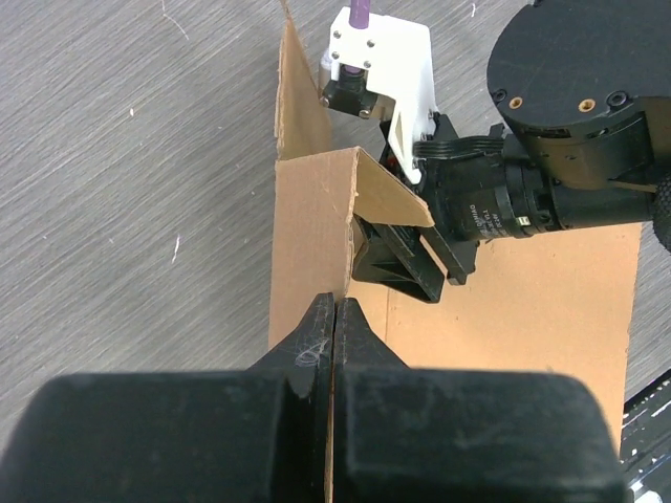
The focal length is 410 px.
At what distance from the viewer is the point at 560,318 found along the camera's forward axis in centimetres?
38.6

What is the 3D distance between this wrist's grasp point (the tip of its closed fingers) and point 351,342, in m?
0.053

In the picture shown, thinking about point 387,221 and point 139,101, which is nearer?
point 387,221

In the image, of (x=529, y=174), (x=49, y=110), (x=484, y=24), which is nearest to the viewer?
(x=529, y=174)

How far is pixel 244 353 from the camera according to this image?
37.1cm

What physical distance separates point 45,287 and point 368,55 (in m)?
0.338

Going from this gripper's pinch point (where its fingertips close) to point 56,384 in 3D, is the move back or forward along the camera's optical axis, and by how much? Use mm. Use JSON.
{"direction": "back", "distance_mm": 114}

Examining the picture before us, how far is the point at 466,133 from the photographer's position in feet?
1.232

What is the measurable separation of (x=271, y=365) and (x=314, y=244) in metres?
0.074

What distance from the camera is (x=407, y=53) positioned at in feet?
0.610

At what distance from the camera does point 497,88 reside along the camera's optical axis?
0.471 feet

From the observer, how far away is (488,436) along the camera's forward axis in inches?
1.26

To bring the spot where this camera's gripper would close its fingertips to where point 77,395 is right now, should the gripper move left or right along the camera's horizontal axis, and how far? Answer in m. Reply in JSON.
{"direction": "left", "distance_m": 0.019}

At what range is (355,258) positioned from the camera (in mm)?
297

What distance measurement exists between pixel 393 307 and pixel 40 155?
33.3 cm

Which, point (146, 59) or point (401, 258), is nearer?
point (401, 258)

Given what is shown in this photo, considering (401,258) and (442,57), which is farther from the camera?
(442,57)

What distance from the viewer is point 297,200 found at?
158 mm

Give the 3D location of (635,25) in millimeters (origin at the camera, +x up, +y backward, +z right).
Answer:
(67, -120, 89)

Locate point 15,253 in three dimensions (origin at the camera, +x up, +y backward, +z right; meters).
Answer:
(0.000, -0.350, -0.276)

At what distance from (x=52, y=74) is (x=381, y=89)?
1.036ft

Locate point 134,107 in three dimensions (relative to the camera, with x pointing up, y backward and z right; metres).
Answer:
(0.126, -0.352, -0.173)

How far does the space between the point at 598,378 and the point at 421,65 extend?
1.177 ft

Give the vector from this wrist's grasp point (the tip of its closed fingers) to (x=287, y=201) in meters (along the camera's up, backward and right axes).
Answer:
(0.037, -0.010, -0.016)

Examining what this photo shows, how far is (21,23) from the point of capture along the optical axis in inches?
13.43

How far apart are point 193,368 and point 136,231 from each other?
0.131 m

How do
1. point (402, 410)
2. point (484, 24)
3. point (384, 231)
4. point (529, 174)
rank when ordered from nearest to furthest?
point (402, 410)
point (529, 174)
point (384, 231)
point (484, 24)
